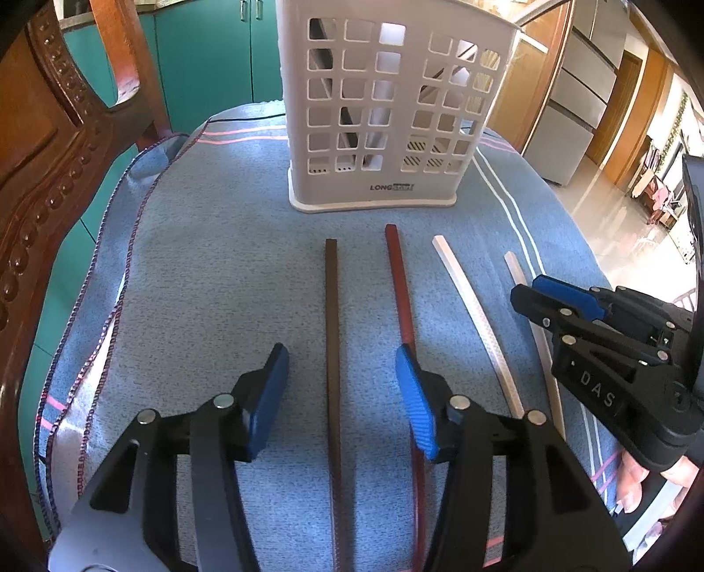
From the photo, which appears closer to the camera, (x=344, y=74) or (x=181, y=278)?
(x=344, y=74)

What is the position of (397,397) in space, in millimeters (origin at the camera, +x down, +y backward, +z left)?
(52, -115, -27)

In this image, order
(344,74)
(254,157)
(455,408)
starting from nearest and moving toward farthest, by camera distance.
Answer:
(455,408), (344,74), (254,157)

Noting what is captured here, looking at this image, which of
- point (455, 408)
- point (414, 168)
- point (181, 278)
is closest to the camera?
point (455, 408)

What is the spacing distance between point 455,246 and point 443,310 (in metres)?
0.052

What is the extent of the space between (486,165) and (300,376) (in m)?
0.252

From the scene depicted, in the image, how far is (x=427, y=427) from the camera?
0.227 ft

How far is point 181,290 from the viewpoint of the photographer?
0.428ft

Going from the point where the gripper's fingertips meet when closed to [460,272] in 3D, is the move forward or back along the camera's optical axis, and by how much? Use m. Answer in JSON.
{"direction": "forward", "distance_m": 0.022}

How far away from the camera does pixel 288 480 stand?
89 millimetres

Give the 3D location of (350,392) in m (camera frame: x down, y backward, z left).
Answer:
(0.049, -0.116, -0.005)

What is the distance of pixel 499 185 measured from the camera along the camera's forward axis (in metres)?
0.208

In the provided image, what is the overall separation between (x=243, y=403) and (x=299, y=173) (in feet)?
0.455

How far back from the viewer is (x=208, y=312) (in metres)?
0.128

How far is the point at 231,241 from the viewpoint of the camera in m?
0.156

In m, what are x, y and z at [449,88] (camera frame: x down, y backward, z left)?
(-0.113, -0.116, -0.063)

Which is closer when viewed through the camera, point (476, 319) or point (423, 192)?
point (476, 319)

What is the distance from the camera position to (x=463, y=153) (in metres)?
0.160

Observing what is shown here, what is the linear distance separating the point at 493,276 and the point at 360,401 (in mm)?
117

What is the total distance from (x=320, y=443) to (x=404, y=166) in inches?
6.65

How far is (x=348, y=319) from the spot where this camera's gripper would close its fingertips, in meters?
0.018

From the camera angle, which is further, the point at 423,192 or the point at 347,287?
the point at 423,192

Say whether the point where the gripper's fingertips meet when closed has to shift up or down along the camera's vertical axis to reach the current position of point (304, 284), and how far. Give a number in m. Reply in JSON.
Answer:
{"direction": "up", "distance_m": 0.035}

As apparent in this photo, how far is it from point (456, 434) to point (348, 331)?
7.8 centimetres

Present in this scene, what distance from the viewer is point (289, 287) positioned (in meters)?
0.144

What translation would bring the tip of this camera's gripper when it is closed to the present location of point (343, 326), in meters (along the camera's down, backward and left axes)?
(-0.013, -0.004, -0.002)

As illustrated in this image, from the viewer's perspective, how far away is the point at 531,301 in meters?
0.123
